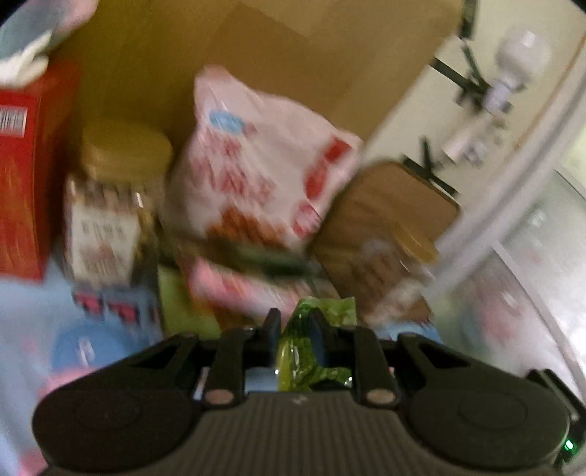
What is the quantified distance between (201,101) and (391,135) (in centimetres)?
27.9

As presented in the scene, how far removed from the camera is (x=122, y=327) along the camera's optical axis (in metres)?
0.216

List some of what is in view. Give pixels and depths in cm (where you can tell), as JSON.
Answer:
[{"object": "packet", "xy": [307, 348]}, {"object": "tan lid", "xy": [126, 152], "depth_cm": 17.2}, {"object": "red box", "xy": [25, 175]}]

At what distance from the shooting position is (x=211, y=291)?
229 millimetres

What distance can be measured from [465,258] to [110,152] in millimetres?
719

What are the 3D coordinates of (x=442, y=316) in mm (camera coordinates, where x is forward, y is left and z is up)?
(636, -378, -172)

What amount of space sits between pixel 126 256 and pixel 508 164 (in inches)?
30.59

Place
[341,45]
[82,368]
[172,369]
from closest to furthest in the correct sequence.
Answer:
[172,369] → [82,368] → [341,45]

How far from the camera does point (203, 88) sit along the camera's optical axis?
0.721ft

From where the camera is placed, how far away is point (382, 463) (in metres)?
0.038

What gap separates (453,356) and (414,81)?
14.99 inches

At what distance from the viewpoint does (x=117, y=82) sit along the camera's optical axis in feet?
0.632

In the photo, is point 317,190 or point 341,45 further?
point 317,190

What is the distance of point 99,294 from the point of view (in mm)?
223

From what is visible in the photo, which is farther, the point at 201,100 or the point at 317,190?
the point at 317,190

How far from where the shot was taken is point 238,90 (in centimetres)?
23.6

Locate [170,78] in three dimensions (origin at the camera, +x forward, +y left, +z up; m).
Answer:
(0.216, 0.134, 0.180)

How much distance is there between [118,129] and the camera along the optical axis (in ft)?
0.611
